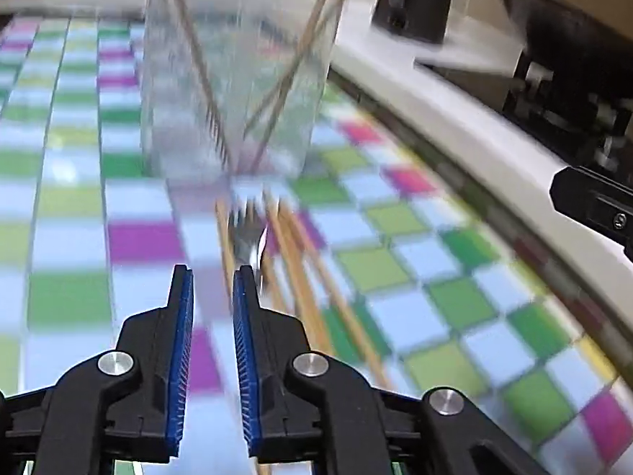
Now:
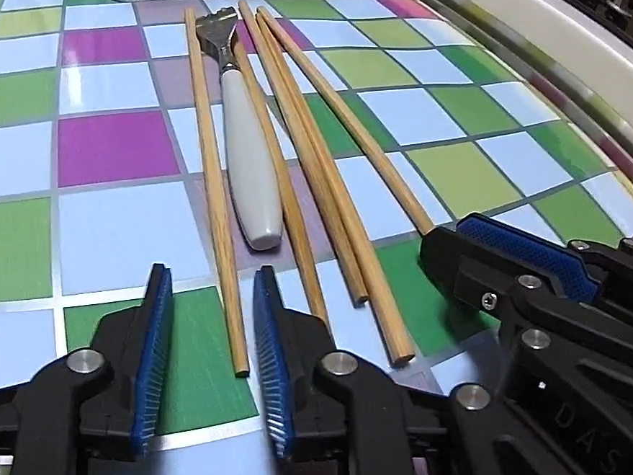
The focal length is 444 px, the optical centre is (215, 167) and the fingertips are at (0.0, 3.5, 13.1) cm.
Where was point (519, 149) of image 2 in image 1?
[495, 342]
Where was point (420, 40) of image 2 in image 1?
[420, 223]
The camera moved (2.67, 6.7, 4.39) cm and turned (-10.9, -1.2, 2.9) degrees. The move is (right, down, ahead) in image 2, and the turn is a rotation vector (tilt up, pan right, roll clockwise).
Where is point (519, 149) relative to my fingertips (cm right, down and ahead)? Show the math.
Match in image 1: (495, 342)
Lens distortion: too large to triangulate
Depth by eye ≈ 20.0 cm
Right of the camera ≈ 16.6 cm
Down from the camera ≈ -1.0 cm
Offset = (right, down, depth) - fingertips = (16.6, -1.0, 20.0) - (0.0, 3.5, 13.1) = (16.6, -4.5, 6.9) cm
Would closing now pinch that exact spot? no
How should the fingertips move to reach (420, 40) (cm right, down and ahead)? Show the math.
Match in image 1: (420, 223)
Lens distortion: too large to triangulate
Depth by eye ≈ 29.0 cm
Right of the camera ≈ 15.0 cm
Down from the camera ≈ -9.3 cm
Offset = (right, down, depth) - fingertips = (15.0, -9.3, 29.0) - (0.0, 3.5, 13.1) = (15.0, -12.8, 15.9) cm
Would closing now pinch that exact spot? no
